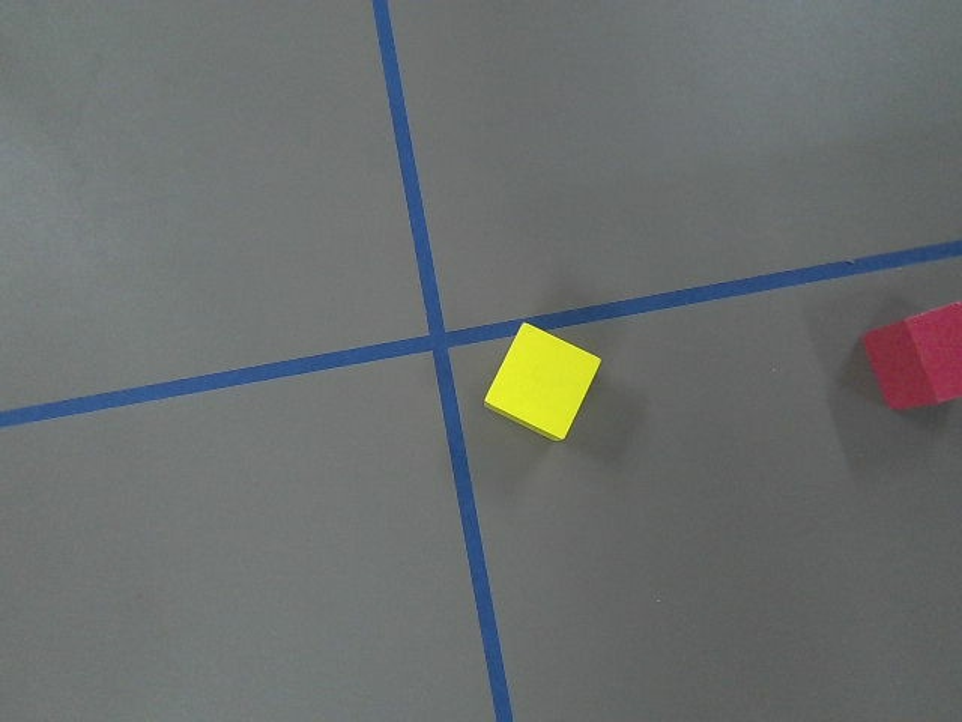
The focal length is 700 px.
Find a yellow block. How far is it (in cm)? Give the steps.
Position in the image: (538, 387)
Edges: (521, 424), (563, 341)
Apparent size = √((563 - 521)² + (424 - 341)²) = 93 px
Physical size ≈ 5.3 cm
Distance from the camera = focal length · physical size / apparent size = 700 · 5.3 / 93 = 39.9 cm
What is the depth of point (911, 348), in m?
0.402
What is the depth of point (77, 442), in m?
0.445
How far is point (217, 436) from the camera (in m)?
0.445
